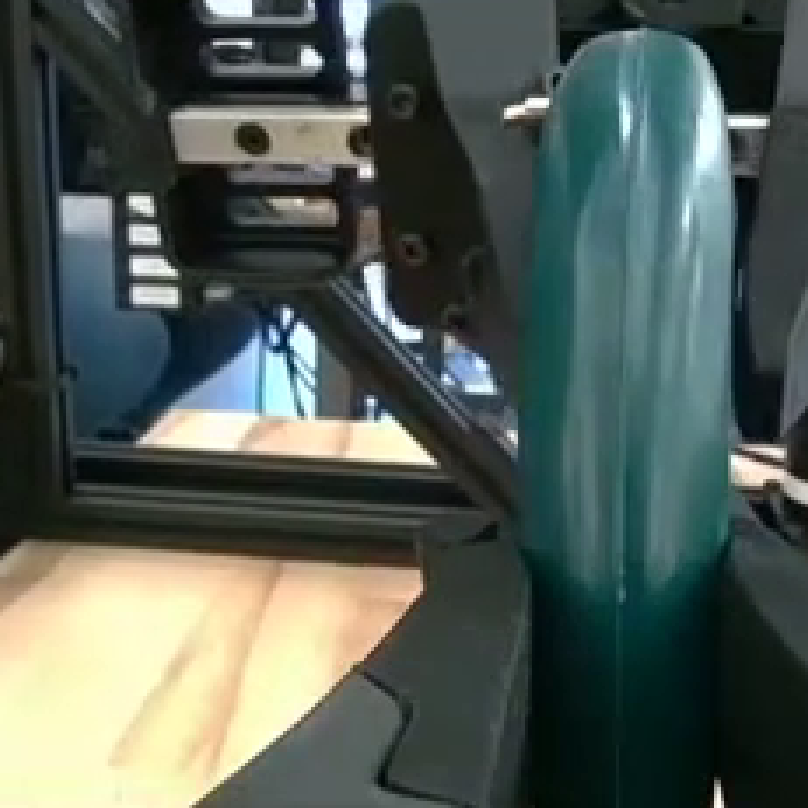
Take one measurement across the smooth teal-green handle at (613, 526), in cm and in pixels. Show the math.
Actual size ≈ 1.7 cm
Edge pixels: (523, 525), (729, 528)
Apparent size = √((729 - 523)² + (528 - 525)²) = 206 px
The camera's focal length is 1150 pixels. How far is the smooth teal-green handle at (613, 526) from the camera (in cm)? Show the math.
Depth = focal length · actual size / apparent size = 1150 · 1.7 / 206 = 9.5 cm
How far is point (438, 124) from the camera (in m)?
0.168
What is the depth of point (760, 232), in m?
0.132
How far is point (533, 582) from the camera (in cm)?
9.1
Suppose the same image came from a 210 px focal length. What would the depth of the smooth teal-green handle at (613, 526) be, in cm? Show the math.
Depth = focal length · actual size / apparent size = 210 · 1.7 / 206 = 1.7 cm
